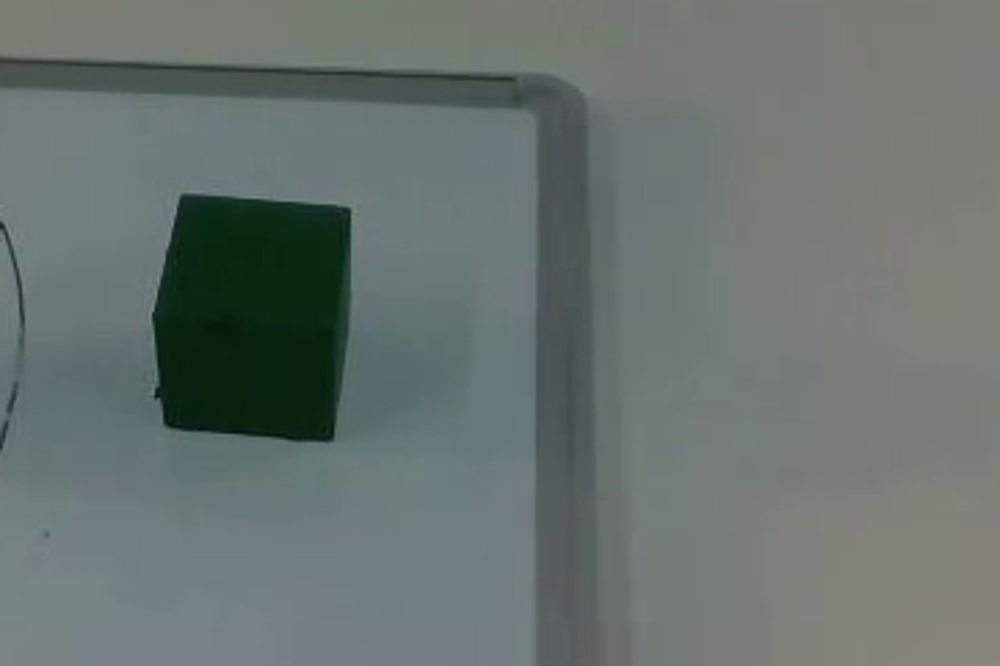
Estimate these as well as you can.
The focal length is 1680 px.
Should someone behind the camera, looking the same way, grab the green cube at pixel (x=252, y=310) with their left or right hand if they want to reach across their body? Right.
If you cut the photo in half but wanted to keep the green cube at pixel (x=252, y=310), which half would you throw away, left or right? Right.
